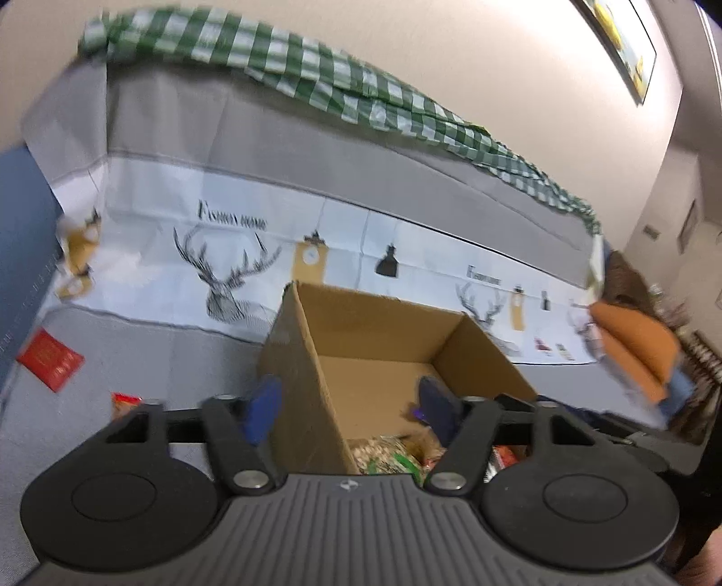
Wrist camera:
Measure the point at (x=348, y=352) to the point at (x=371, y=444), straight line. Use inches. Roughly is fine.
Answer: About 7in
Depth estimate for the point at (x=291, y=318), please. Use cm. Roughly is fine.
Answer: About 33cm
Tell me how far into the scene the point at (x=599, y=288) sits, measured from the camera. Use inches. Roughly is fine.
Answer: About 45in
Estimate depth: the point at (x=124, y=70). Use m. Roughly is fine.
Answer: About 0.33m
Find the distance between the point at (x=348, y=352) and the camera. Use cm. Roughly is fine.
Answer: About 46cm
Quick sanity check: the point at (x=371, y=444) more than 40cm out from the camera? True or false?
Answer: False
